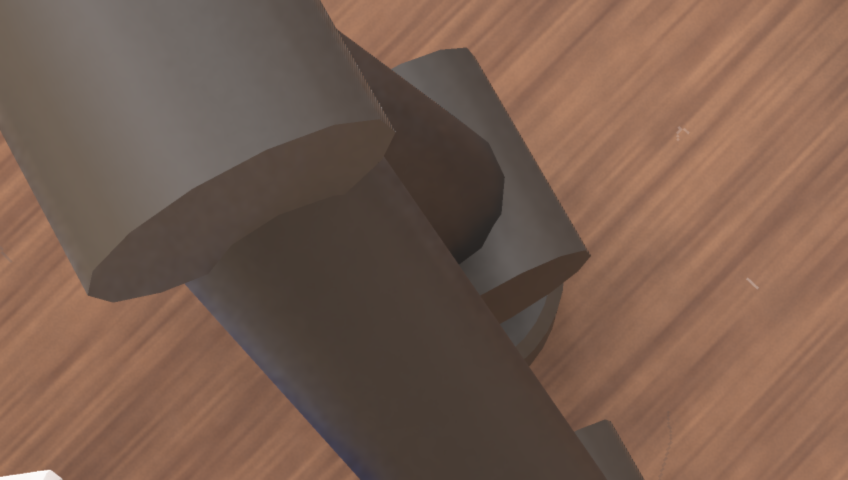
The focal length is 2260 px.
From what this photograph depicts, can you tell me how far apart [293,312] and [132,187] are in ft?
0.22

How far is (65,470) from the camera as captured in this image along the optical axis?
0.68 m

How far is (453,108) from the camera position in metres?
0.57

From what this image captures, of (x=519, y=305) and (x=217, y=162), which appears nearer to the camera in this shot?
(x=217, y=162)

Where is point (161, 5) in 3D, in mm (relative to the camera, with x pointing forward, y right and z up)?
(352, -41, 37)

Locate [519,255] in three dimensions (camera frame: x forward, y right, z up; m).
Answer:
(0.562, 0.024, -0.004)

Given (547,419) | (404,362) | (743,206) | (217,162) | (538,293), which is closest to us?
(217,162)

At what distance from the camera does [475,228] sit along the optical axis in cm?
54.6

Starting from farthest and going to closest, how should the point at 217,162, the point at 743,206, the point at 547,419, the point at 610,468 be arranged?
the point at 743,206
the point at 610,468
the point at 547,419
the point at 217,162

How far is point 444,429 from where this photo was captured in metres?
0.45

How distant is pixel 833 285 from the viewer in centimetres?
69.5

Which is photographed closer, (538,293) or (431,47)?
(538,293)

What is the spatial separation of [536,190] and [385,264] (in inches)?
6.59

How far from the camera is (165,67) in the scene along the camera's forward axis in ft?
1.15

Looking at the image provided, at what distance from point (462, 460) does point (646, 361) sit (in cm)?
23.5

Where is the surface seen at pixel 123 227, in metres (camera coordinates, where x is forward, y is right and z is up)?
(0.350, -0.047, 0.002)

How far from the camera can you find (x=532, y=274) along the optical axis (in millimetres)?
570

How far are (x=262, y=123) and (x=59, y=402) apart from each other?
35.7 cm

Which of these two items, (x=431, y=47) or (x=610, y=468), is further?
(x=431, y=47)

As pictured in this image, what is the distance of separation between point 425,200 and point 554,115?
0.726 feet

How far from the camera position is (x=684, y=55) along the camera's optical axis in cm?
71.2

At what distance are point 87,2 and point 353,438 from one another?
0.430 ft

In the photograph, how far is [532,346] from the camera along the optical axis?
0.66 meters
